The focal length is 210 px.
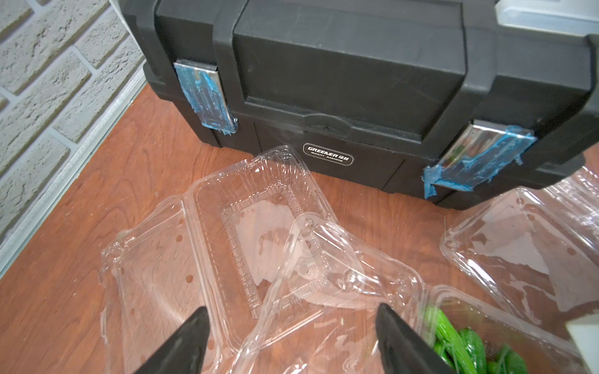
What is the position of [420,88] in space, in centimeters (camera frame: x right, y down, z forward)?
(8.7, -6.6, 14.7)

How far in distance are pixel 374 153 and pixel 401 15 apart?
0.337 ft

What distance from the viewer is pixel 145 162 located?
1.029ft

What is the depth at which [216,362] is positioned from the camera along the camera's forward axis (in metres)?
0.21

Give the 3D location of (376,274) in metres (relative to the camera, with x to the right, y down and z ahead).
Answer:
(0.091, 0.091, 0.239)

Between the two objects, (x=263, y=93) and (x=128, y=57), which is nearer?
(x=263, y=93)

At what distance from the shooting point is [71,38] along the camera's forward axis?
333 millimetres

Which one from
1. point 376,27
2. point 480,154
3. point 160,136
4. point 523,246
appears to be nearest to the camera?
point 376,27

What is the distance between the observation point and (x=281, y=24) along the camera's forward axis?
0.493 ft

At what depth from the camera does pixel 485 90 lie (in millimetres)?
131

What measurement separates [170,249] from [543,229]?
45.7cm

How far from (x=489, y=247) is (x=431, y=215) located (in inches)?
2.71

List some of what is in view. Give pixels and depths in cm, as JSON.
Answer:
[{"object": "lid", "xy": [324, 285], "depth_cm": 23.5}]

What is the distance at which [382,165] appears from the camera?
0.746ft

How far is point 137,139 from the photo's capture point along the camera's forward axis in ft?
1.09

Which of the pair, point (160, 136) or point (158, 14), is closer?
point (158, 14)

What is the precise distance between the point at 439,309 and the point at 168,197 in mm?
348

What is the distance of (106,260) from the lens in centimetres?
25.6
